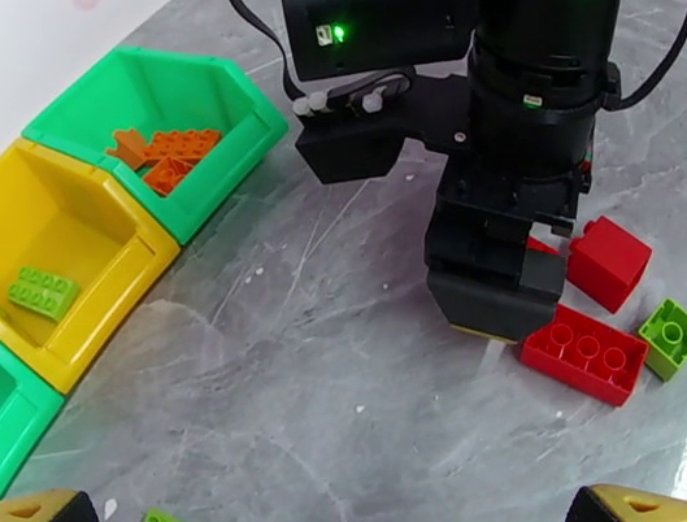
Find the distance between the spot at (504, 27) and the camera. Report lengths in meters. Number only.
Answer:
0.163
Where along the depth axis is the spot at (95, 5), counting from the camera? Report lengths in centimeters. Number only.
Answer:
57.3
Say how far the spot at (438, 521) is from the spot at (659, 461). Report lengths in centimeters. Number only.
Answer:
12.1
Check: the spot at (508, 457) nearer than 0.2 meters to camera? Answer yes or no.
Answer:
no
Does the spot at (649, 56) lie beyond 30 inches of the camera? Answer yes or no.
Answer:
no
